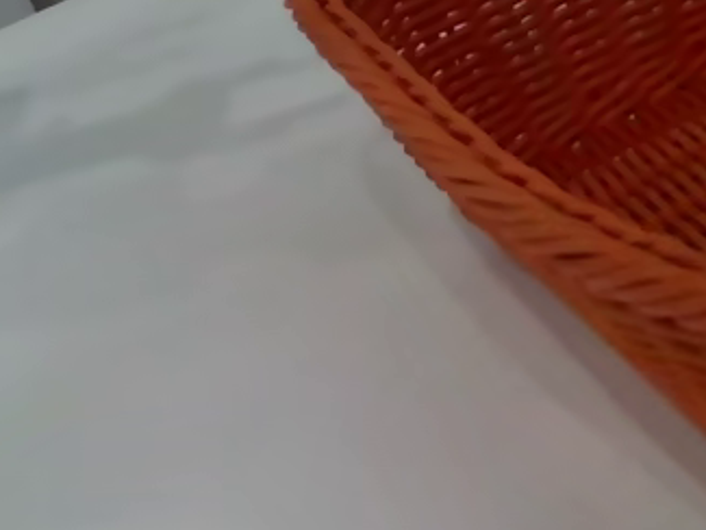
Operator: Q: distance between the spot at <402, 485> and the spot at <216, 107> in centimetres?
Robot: around 31.0 centimetres
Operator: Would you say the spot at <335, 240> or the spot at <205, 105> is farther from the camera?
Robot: the spot at <205, 105>
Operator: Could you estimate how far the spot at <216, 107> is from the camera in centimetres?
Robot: around 64.1 centimetres
